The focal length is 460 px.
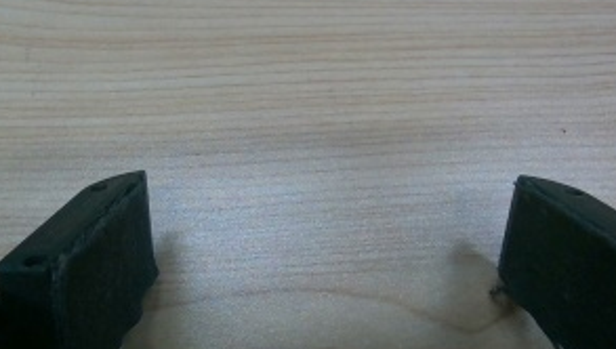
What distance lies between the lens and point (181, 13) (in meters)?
0.160

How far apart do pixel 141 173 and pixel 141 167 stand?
0.044m

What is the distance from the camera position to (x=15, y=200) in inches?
4.97

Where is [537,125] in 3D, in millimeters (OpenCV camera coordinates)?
(73, -16, 149)

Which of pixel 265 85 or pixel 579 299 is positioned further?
pixel 265 85

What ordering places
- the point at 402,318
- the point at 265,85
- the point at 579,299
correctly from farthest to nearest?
the point at 265,85 > the point at 402,318 > the point at 579,299

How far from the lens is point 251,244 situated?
12.5 cm

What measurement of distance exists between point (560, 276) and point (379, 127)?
7.4 centimetres

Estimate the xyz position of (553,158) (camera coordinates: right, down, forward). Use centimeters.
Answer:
(7.6, -0.5, 14.4)

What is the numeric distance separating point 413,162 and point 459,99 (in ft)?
0.096

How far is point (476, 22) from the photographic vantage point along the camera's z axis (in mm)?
167

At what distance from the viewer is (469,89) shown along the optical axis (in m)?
0.153

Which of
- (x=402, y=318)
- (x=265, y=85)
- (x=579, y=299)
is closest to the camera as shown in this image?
(x=579, y=299)

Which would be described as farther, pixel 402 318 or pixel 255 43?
pixel 255 43

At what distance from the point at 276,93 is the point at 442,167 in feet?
0.185

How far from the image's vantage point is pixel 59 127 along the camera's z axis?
0.138 metres

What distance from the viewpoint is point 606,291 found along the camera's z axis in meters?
0.073

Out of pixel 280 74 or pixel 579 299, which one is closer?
pixel 579 299

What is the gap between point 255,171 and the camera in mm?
136

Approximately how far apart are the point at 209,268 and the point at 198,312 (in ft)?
0.039

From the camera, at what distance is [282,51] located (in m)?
0.155

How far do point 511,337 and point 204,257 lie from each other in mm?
83

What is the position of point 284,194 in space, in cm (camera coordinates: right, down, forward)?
(-0.7, 0.6, 13.3)
